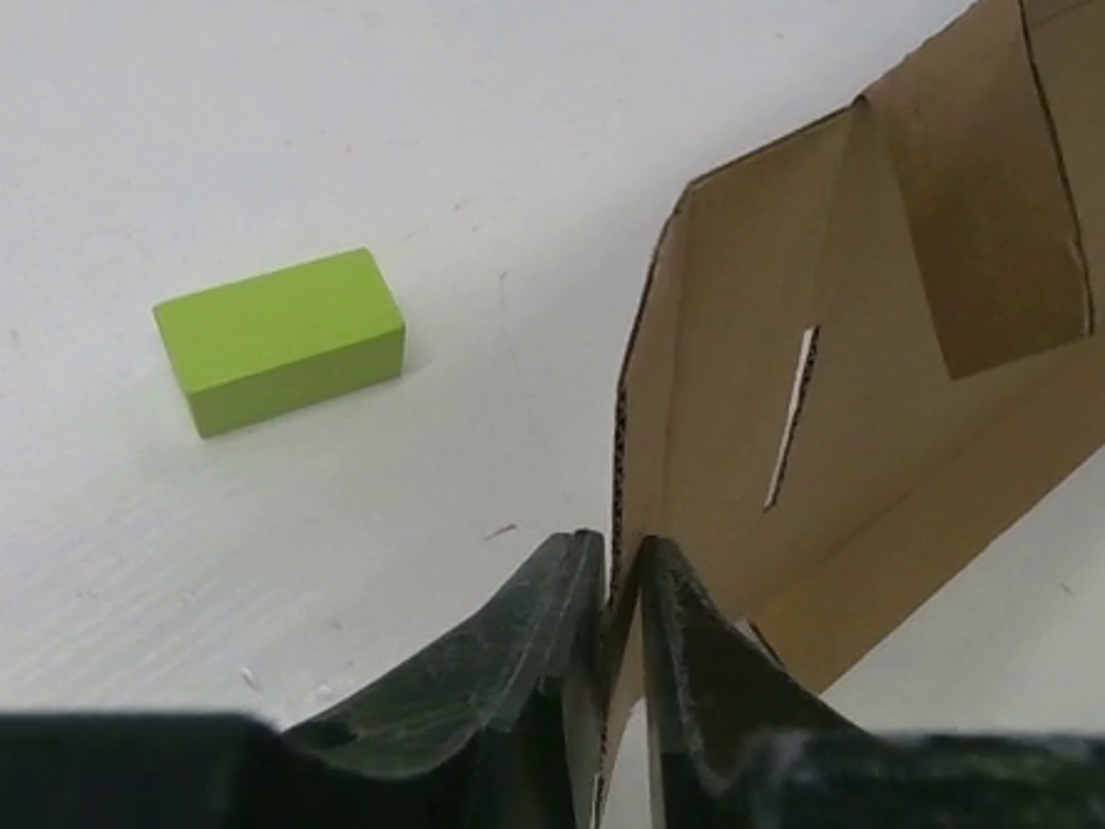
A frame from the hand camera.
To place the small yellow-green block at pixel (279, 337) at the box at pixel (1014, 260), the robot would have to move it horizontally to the right in the image.
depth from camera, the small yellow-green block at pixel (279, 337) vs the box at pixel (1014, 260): farther
